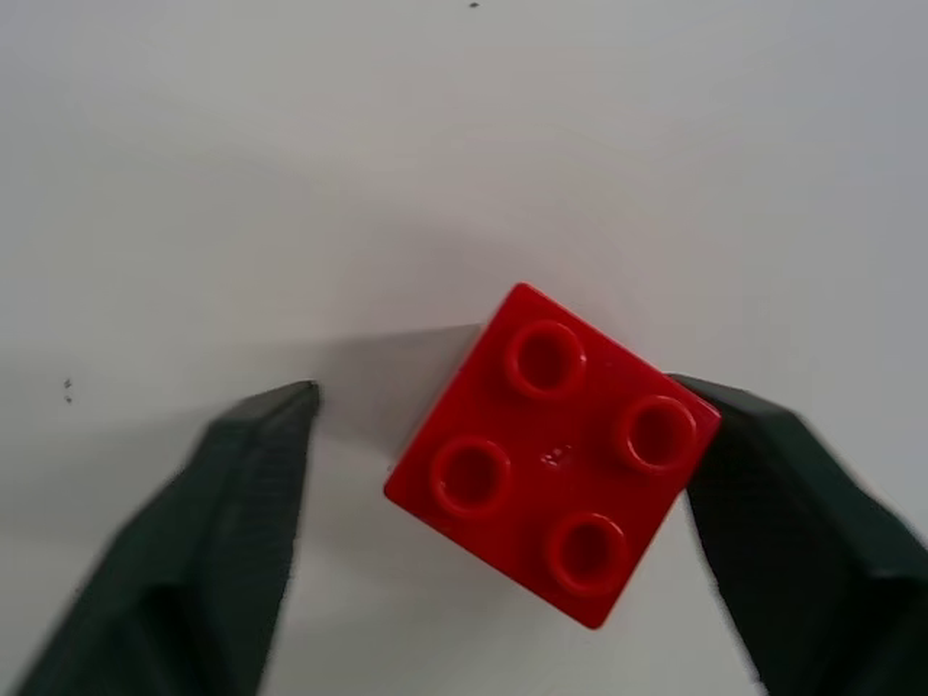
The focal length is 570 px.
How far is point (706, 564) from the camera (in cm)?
8.7
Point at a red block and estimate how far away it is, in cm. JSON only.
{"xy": [556, 451], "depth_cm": 8.4}
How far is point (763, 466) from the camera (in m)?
0.073
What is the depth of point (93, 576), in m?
0.060
